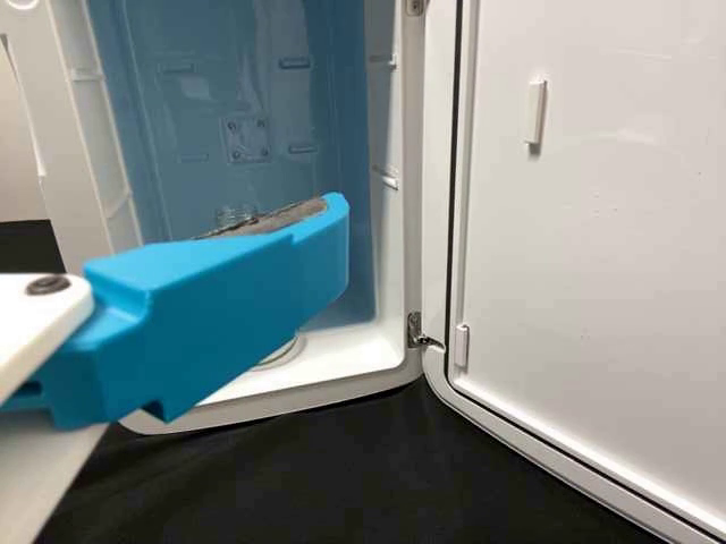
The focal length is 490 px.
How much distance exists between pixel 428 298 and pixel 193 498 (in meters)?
0.226

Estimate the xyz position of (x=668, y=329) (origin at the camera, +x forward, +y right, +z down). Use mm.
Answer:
(260, 162, 29)

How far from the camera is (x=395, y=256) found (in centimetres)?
41.6

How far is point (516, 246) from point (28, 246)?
88.6 cm

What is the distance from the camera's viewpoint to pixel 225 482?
1.190ft

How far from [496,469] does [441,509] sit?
5.3 centimetres

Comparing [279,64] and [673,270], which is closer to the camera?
[673,270]

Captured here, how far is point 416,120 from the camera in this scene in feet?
1.167

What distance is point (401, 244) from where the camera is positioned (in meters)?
0.397

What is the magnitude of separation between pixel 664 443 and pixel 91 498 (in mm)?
377

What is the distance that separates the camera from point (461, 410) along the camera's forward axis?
402 millimetres

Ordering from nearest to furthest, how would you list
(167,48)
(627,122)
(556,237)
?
(627,122), (556,237), (167,48)

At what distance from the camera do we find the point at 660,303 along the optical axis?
10.25 inches

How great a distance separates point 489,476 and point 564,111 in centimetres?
24.4

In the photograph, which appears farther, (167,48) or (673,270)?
(167,48)

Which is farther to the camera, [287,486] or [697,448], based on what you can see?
[287,486]

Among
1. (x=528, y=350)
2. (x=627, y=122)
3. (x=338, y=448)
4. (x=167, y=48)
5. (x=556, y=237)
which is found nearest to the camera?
(x=627, y=122)

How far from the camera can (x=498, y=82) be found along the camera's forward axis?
30.1 cm

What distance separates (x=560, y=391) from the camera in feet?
1.066

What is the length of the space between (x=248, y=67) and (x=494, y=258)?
330mm

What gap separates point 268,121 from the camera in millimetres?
528

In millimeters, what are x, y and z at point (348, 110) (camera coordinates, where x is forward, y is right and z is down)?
(489, -10, -161)

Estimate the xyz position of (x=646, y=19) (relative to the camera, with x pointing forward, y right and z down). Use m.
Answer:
(0.232, 0.134, -0.118)
